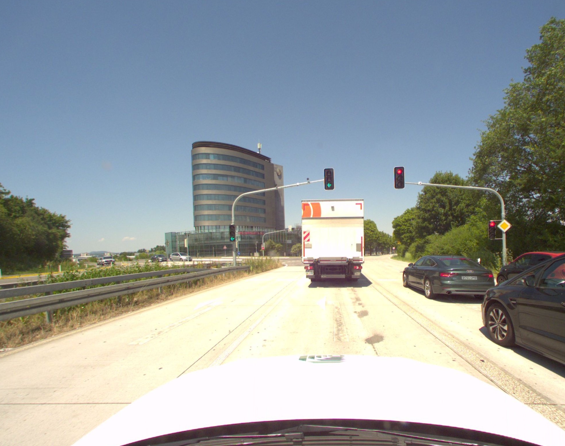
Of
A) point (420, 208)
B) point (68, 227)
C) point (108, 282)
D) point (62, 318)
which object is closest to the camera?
point (62, 318)

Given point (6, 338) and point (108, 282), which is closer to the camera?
point (6, 338)

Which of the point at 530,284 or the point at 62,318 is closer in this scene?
the point at 530,284

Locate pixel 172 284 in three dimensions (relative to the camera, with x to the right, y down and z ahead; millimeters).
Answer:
(-3916, 2258, 10677)

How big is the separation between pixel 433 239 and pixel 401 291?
1312 inches

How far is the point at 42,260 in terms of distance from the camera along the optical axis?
138 feet

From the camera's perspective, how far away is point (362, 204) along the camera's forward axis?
1110cm

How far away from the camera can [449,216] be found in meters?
38.6

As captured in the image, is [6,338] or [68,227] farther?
[68,227]

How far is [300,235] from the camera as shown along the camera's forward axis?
445 inches

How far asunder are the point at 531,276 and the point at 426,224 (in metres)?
41.1

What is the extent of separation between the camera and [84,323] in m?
6.59

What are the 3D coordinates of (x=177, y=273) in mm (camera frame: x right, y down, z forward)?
(-4096, 2014, 11682)

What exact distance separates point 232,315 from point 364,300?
12.8ft

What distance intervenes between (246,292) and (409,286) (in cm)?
657

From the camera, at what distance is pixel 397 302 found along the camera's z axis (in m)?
7.73

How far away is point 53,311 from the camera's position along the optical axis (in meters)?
6.64

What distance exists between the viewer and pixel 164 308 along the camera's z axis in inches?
321

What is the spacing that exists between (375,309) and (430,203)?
3909cm

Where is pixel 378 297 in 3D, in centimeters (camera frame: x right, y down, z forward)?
(314, 239, 856)

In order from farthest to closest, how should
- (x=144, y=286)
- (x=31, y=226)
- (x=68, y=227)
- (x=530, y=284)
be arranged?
(x=68, y=227) > (x=31, y=226) > (x=144, y=286) > (x=530, y=284)

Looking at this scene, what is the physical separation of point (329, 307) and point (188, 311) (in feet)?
12.2

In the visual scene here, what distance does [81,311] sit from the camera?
7.44m
